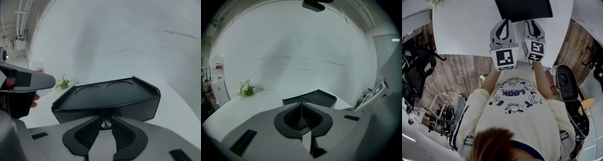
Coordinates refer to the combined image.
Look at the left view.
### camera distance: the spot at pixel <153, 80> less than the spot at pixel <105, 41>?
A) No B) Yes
B)

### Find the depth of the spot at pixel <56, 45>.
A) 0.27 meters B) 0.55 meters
B)

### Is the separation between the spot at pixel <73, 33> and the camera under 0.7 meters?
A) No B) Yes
B)

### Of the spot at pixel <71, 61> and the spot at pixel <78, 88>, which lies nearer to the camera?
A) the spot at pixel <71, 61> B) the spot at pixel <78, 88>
B)

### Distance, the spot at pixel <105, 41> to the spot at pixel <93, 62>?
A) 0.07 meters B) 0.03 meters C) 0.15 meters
C)

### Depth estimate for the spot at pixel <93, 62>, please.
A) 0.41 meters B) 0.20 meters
A)

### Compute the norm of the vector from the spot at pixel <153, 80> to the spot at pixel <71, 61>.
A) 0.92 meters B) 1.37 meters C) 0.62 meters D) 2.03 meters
C)

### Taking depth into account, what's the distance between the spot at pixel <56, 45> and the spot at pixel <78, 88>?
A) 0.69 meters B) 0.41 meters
A)

